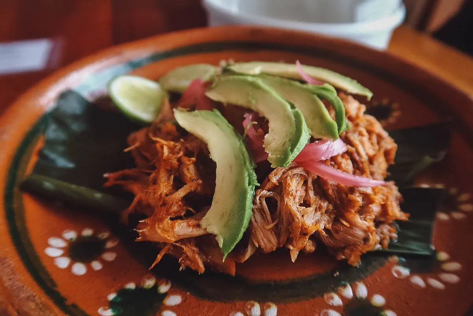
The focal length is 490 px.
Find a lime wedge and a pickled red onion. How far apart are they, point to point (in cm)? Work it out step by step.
Lime wedge: pixel (137, 97), depth ≈ 27.7 cm
Pickled red onion: pixel (338, 175), depth ≈ 21.0 cm
Offset across the image ≈ 10.9 cm
Depth offset = 27.7 − 21.0 = 6.7 cm
Straight-line distance = √(offset across the image² + depth offset²) = √(10.9² + 6.7²) = 12.8 cm
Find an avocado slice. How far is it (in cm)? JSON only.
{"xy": [226, 177], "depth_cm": 20.1}
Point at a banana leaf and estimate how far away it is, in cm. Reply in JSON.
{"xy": [103, 153], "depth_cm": 25.9}
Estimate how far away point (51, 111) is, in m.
0.258
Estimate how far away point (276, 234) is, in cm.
20.8
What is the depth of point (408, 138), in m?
0.269
